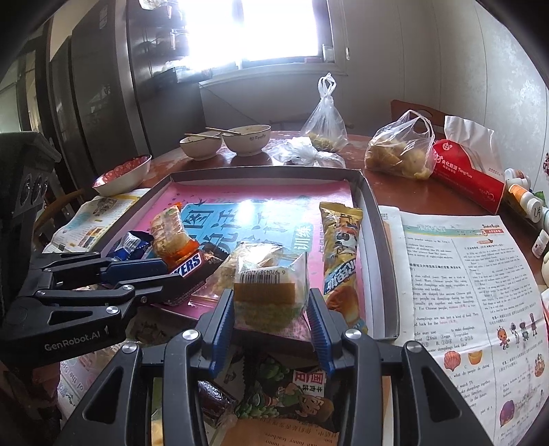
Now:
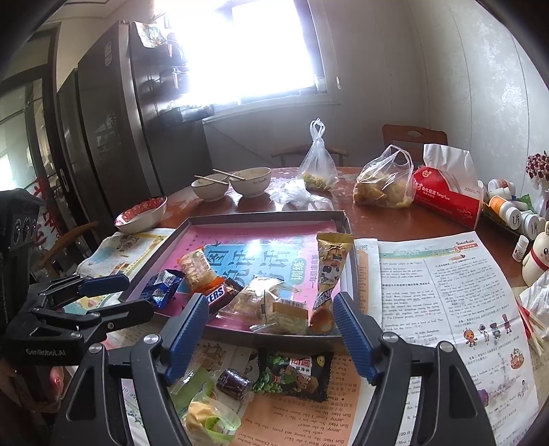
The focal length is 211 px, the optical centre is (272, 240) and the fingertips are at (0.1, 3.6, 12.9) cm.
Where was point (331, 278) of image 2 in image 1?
[352, 247]
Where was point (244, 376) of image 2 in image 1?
[222, 389]
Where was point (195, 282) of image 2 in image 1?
[160, 251]
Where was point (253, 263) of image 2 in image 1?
[244, 226]
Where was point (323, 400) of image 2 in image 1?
[338, 430]
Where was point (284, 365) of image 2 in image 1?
[284, 382]
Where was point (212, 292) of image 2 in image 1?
[185, 262]
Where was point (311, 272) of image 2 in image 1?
[320, 241]
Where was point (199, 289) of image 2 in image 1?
[167, 259]
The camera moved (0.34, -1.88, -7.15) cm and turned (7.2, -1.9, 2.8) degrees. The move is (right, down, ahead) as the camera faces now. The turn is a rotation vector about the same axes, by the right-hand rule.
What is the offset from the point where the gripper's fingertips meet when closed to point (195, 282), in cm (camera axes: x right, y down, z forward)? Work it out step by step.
Match in image 1: (160, 251)
Lens distortion: too large to triangulate
Depth ≈ 25.1 cm
Right of the camera ≈ -9.7 cm
Down from the camera ≈ 5.4 cm
From the fingertips = (right, down, depth) - fingertips = (-9.7, 5.4, 25.1) - (0.1, 3.6, 12.9) = (-9.8, 1.8, 12.2) cm
Between the fingers? no
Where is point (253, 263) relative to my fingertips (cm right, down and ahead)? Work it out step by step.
Match in image 1: (244, 226)
Lens distortion: small
Corrected for the turn = (244, 226) rotated by (-7.2, 1.9, -2.8) degrees = (251, 254)
Shift in y = 254 - 263 = -9 px, too small to triangulate
Depth ≈ 30.2 cm
Right of the camera = (x - centre x) * depth / focal length = (253 - 272) * 30.2 / 211 = -2.7 cm
Down from the camera = (y - centre y) * depth / focal length = (263 - 240) * 30.2 / 211 = 3.3 cm
From the fingertips = (right, down, depth) - fingertips = (-2.7, 3.3, 30.2) - (0.1, 3.6, 12.9) = (-2.8, -0.3, 17.3) cm
Between the fingers? no
